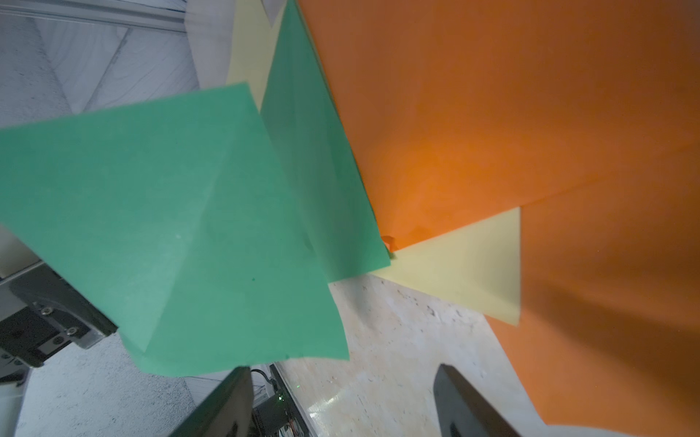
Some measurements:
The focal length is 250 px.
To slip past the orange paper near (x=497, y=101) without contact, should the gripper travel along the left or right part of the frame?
left

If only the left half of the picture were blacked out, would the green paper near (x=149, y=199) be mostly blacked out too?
yes

